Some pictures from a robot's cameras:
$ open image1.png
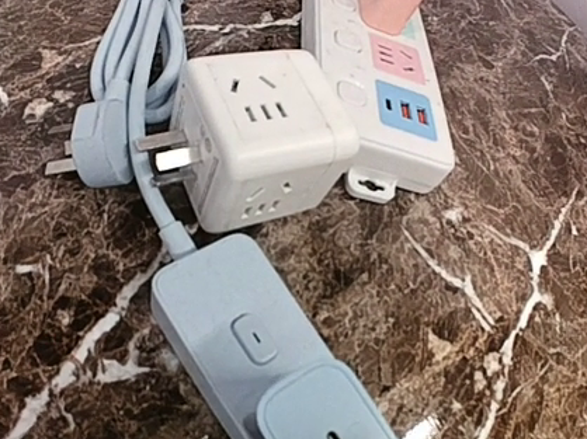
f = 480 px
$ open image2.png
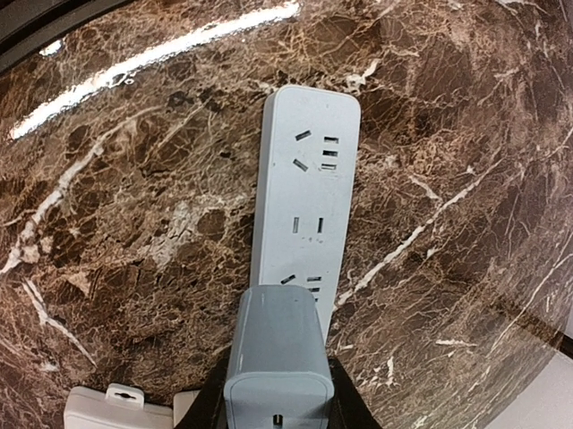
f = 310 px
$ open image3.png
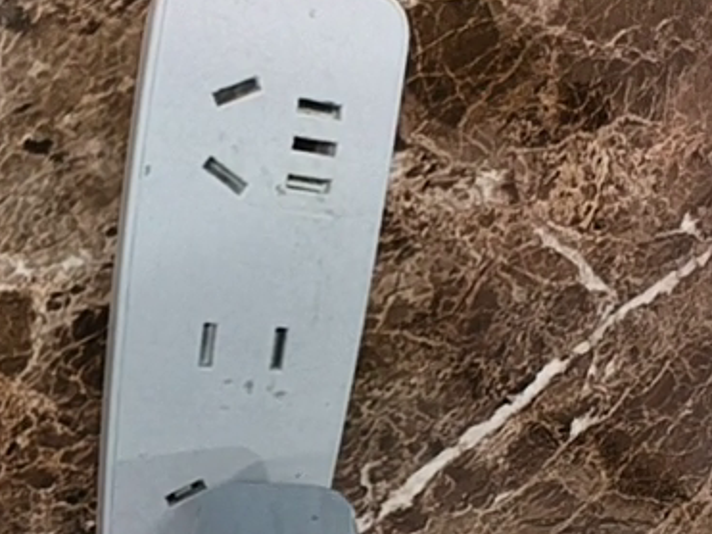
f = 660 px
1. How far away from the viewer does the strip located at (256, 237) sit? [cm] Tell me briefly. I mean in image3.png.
10.6 cm or so.
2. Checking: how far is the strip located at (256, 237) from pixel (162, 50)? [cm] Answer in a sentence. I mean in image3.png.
It comes to 3.3 cm.
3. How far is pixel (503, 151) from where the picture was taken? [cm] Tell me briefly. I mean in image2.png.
21.2 cm or so.
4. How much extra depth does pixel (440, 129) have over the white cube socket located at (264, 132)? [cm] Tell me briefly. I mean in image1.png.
7.7 cm farther.
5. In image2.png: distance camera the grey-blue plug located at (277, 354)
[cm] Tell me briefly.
7.6 cm, roughly.
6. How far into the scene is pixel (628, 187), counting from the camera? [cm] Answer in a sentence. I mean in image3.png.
That's 17.6 cm.
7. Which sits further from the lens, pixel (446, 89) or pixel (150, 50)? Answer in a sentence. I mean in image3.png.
Pixel (446, 89) is further.
